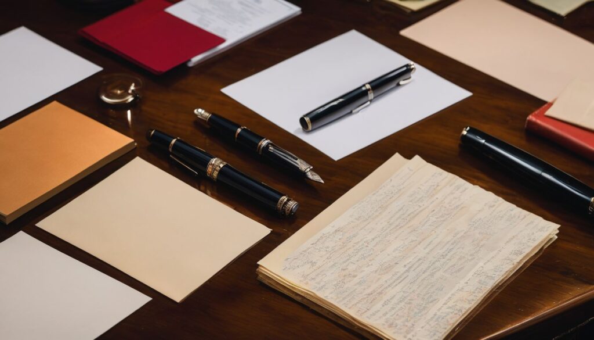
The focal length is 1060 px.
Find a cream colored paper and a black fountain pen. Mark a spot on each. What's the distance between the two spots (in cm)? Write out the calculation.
Cream colored paper: pixel (155, 229), depth ≈ 82.0 cm
Black fountain pen: pixel (221, 171), depth ≈ 85.7 cm
Offset in the image plane ≈ 6.6 cm
Depth offset = 85.7 − 82.0 = 3.7 cm
Total distance = √(offset in the image plane² + depth offset²) = √(6.6² + 3.7²) = 7.6 cm
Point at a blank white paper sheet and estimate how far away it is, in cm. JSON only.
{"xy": [337, 80], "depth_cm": 98.6}
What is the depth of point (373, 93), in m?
0.958
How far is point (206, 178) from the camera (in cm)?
86.9
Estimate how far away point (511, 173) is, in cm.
88.1
